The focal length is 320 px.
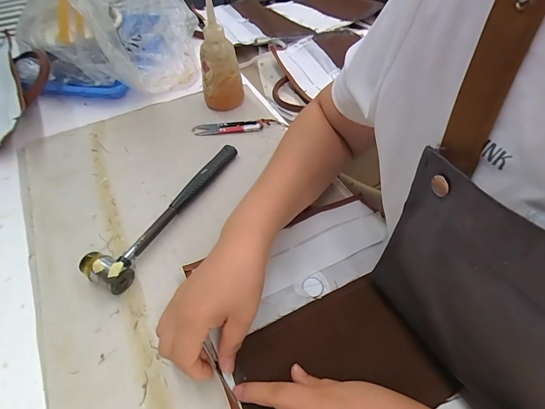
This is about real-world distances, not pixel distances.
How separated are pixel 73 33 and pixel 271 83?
336 mm

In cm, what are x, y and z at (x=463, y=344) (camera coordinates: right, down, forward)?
(13.3, 9.7, 22.3)

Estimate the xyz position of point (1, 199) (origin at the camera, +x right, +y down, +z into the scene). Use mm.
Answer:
(-365, -7, 432)

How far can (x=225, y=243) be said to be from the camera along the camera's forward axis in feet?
0.964

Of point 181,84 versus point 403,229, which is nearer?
point 403,229

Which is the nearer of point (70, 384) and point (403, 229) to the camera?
point (403, 229)

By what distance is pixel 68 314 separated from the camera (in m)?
0.334

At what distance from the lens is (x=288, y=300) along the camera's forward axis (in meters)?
0.328

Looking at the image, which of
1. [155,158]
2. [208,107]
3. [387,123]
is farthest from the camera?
[208,107]

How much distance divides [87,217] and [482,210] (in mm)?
420

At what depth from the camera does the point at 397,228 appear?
0.866 feet

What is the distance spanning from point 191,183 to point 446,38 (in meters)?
0.311

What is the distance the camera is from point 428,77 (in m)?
0.222

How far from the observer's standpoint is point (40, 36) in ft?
1.710

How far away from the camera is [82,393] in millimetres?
289

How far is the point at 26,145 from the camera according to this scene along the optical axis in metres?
0.487

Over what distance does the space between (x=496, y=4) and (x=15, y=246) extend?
0.507 m

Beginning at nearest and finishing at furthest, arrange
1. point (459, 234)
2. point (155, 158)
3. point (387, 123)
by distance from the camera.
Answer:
point (459, 234) < point (387, 123) < point (155, 158)

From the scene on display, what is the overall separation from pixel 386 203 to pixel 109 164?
1.277ft

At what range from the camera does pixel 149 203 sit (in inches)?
16.63

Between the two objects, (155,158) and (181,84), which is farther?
(181,84)

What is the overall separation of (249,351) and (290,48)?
22.12 inches

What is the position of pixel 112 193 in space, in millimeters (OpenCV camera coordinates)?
(-216, -14, 431)
